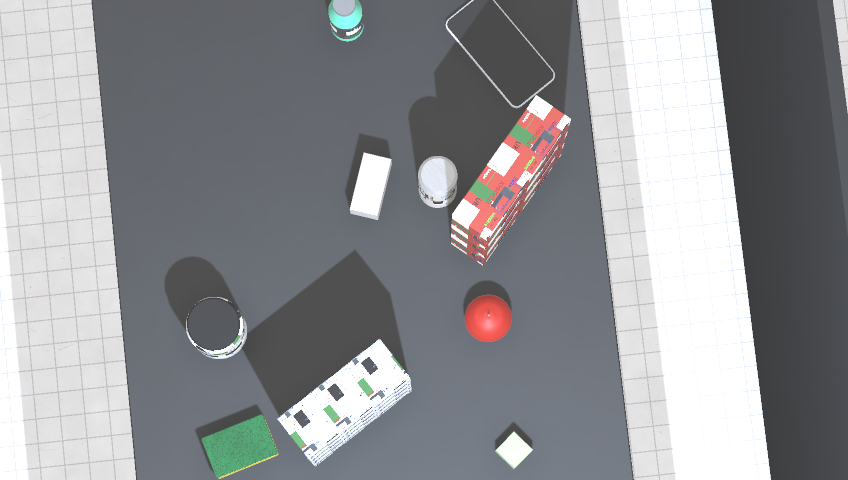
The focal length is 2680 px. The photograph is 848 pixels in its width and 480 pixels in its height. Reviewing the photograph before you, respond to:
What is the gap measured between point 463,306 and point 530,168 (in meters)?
0.334

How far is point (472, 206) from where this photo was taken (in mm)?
3454

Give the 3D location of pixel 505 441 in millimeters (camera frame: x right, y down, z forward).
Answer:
(111, 275, 3665)

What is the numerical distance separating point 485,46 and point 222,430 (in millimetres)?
651

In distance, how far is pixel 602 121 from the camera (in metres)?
4.436

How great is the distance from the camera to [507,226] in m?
3.669

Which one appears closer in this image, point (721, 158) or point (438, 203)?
point (438, 203)

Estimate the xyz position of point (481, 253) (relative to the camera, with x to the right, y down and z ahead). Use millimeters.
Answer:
(78, 18, 3621)

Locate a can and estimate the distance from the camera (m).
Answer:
(437, 181), 3.614 m

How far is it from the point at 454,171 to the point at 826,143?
1.662 ft

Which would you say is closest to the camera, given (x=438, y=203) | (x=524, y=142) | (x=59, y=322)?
(x=524, y=142)

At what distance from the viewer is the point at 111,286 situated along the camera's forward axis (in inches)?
173.34

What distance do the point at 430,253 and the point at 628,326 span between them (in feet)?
2.431

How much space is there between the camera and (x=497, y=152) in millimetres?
3463

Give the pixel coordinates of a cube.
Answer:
(513,450)

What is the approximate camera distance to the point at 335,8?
11.957 feet

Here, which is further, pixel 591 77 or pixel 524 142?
pixel 591 77

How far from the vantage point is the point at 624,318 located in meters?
4.392

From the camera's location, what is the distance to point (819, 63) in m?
3.435
